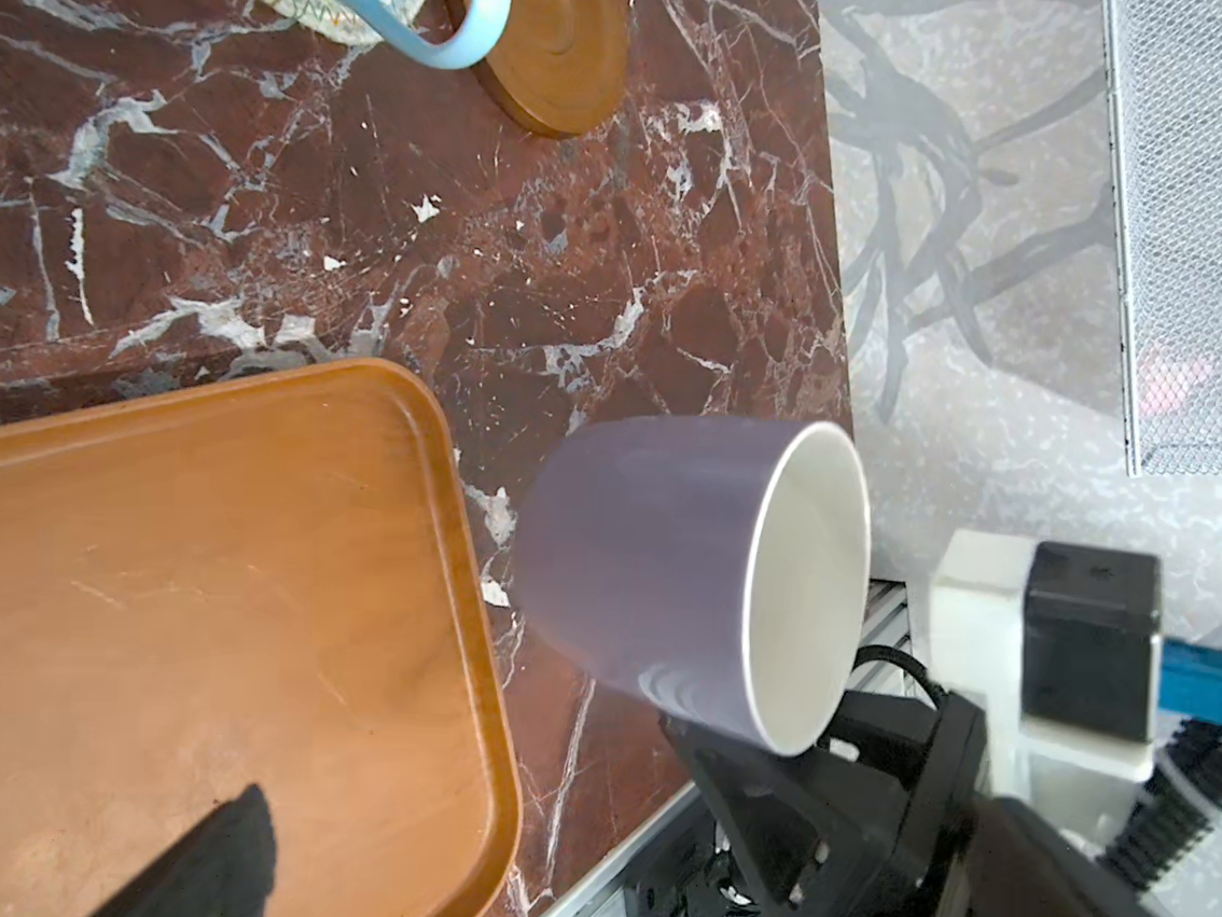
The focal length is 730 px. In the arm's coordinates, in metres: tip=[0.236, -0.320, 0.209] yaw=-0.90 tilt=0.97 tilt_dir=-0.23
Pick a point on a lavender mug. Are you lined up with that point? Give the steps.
Lavender mug: pixel (641, 566)
Where the gripper would land if lowered vertically: (127, 641)
Error right in the image ≈ 0.080 m
Error up in the image ≈ 0.023 m
Image right, in the arm's axes = (cos(yaw), sin(yaw)) = (cos(-0.90), sin(-0.90)) = (0.622, -0.783)
Image up, in the arm's axes = (-sin(yaw), cos(yaw)) = (0.783, 0.622)
Move = error right × image right + error up × image up = 0.080 × (0.622, -0.783) + 0.023 × (0.783, 0.622) = (0.068, -0.048) m
New position = tip + move = (0.236, -0.320) + (0.068, -0.048) = (0.304, -0.368) m
Distance to move = √(0.068² + (-0.048)²) = 0.083 m
Lined up (within 0.02 m)? 0.083 ≥ 0.02, so no
